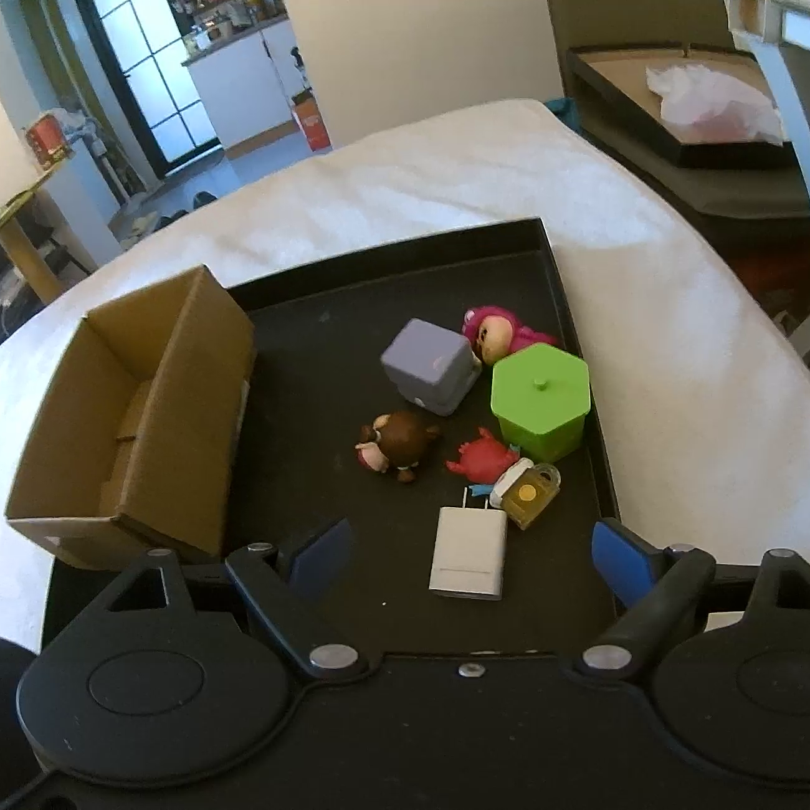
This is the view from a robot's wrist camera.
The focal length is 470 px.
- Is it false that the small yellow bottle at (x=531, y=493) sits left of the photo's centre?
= yes
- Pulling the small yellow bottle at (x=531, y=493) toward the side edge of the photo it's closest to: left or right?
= right
